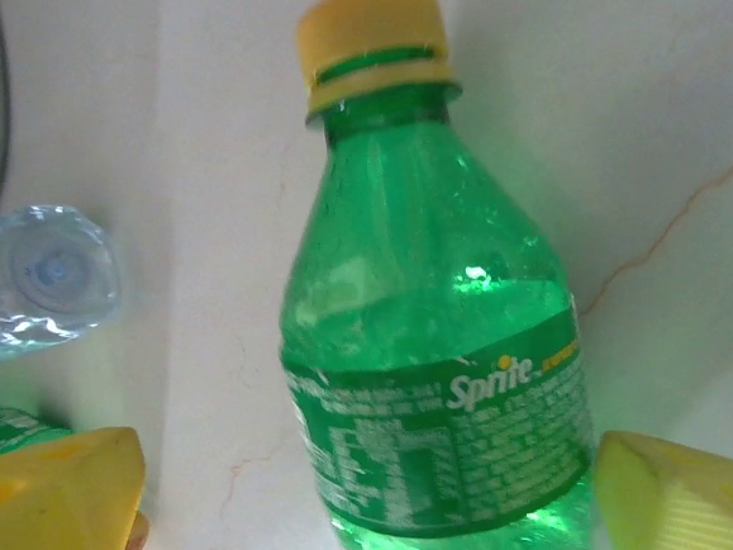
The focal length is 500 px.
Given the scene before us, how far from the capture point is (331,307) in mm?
89

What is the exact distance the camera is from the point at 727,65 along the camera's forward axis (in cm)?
9.8

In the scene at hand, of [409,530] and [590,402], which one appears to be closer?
[409,530]

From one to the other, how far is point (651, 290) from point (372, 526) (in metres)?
0.080

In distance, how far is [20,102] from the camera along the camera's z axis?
0.206m

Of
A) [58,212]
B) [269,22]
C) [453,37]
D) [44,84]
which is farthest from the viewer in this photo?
[44,84]

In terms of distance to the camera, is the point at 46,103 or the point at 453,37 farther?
the point at 46,103

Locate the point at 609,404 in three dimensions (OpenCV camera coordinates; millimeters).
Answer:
(61, 32, 124)

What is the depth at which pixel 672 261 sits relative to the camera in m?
0.110

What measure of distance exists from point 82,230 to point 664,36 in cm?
18.2

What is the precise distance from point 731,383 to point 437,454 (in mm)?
76

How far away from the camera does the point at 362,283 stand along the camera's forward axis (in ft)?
0.285

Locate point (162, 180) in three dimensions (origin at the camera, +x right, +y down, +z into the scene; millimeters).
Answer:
(-73, -34, 178)

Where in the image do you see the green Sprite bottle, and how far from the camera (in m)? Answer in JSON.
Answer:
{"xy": [434, 354], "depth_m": 0.079}

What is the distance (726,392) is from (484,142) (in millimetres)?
79

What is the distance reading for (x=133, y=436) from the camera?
0.296 ft

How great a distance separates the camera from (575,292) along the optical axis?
0.121m

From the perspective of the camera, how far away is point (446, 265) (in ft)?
0.276
